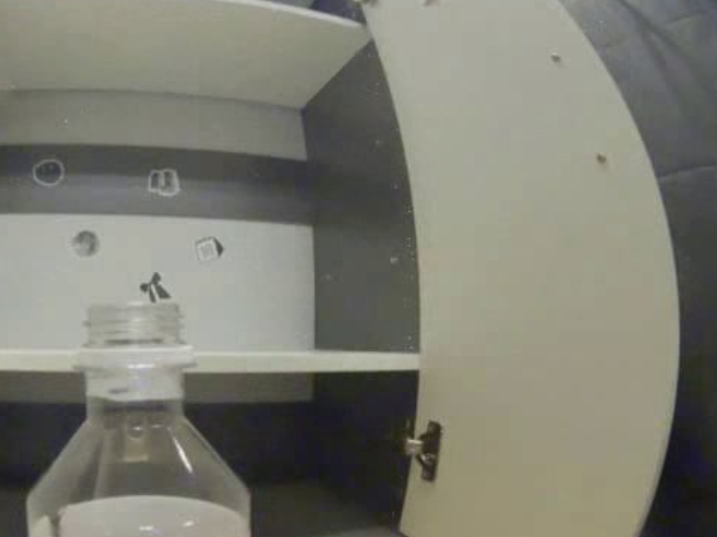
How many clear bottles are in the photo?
There is one clear bottle.

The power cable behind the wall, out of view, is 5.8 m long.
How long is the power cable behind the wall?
5.8 m

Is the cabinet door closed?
No, the cabinet door is open.

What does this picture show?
A clear plastic bottle without a cap stands in front of an open cabinet with pale shelves, dark side panels and a few small markings on the back.

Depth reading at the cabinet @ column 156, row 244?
About 65.6cm.

